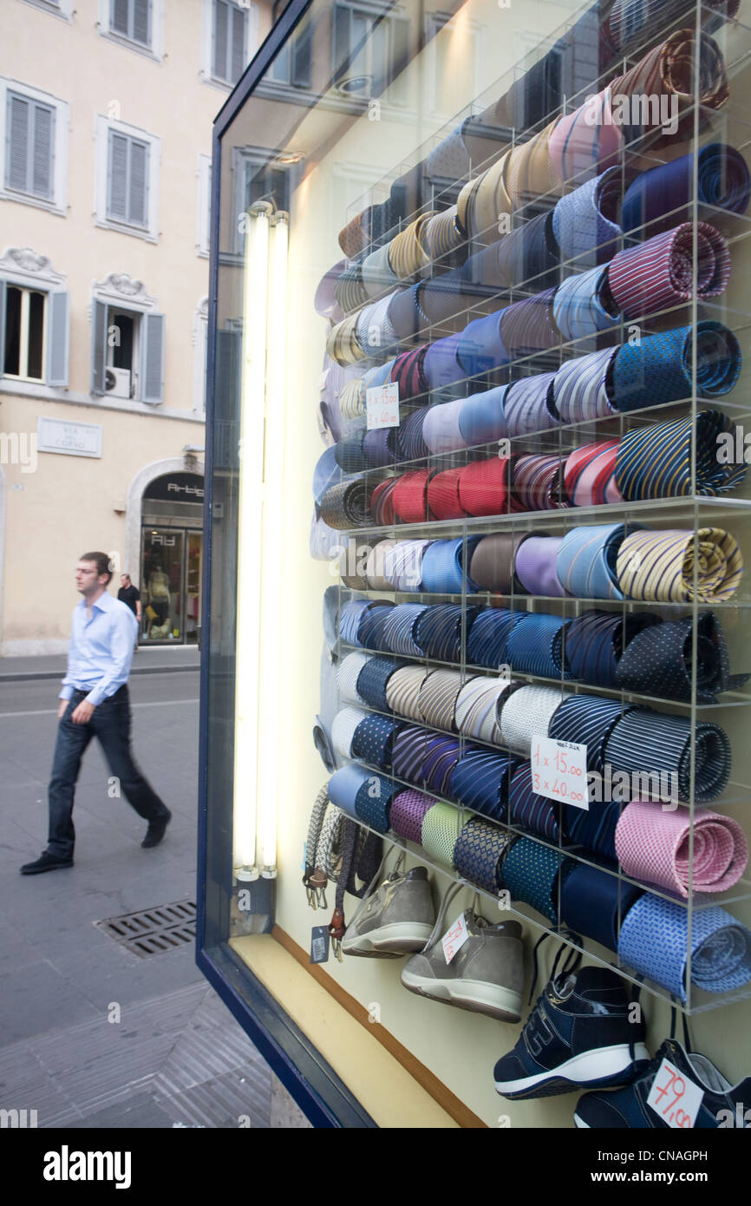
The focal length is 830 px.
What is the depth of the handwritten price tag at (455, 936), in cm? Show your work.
Edge pixels: (462, 913), (447, 964)
Actual size parallel to the image plane ≈ 9.7 cm
Size in pixels = √((462 - 447)² + (964 - 913)²) = 53 px
Distance = focal length × actual size / size in pixels = 830 × 9.7 / 53 = 151.9 cm
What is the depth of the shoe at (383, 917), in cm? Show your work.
Edge pixels: (350, 920), (436, 920)
Actual size parallel to the image plane ≈ 17.6 cm
Size in pixels = 436 - 350 = 86 px
Distance = focal length × actual size / size in pixels = 830 × 17.6 / 86 = 169.9 cm
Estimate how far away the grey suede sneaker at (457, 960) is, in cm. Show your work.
Edge pixels: (402, 970), (522, 1007)
Actual size parallel to the image plane ≈ 21.7 cm
Size in pixels = √((522 - 402)² + (1007 - 970)²) = 126 px
Distance = focal length × actual size / size in pixels = 830 × 21.7 / 126 = 142.9 cm
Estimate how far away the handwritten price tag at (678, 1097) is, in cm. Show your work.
Edge pixels: (653, 1079), (697, 1118)
Actual size parallel to the image plane ≈ 7.3 cm
Size in pixels = √((697 - 653)² + (1118 - 1079)²) = 59 px
Distance = focal length × actual size / size in pixels = 830 × 7.3 / 59 = 102.7 cm
